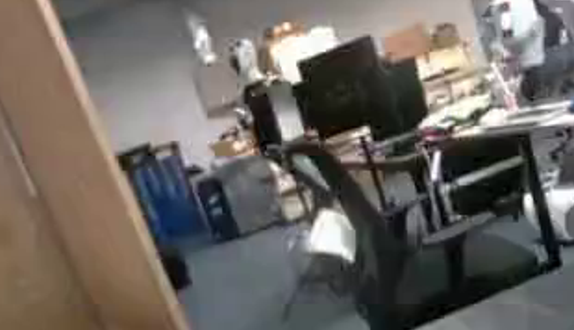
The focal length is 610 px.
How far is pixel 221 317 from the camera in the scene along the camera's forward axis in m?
4.14

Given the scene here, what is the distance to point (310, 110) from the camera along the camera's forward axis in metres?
2.58

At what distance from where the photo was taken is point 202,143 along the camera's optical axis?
643.6 centimetres

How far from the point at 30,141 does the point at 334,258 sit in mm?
2639

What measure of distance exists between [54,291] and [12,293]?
8.5 cm

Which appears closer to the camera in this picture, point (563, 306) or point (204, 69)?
point (563, 306)

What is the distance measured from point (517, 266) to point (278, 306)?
240.7 cm

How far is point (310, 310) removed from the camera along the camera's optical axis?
11.836 ft

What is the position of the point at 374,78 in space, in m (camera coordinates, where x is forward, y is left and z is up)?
(2.494, -0.361, 0.343)

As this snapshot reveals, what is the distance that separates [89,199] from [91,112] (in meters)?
0.21

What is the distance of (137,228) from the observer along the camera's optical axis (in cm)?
104.1

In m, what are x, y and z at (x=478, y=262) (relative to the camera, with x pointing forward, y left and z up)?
(1.724, -0.562, -0.283)

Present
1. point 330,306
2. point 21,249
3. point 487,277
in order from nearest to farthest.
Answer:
point 21,249, point 487,277, point 330,306

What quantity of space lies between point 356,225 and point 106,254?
0.86 metres

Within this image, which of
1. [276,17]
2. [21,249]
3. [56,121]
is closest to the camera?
[56,121]

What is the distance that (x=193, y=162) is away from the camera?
6417 millimetres

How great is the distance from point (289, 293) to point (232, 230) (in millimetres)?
2406

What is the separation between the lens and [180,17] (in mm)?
6385

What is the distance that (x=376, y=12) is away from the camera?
20.344ft

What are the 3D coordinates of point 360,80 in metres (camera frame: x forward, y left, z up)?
(2.507, -0.303, 0.336)

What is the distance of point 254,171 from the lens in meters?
6.35

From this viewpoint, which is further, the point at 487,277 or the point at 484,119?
the point at 484,119

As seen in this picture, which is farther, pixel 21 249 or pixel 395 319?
pixel 395 319
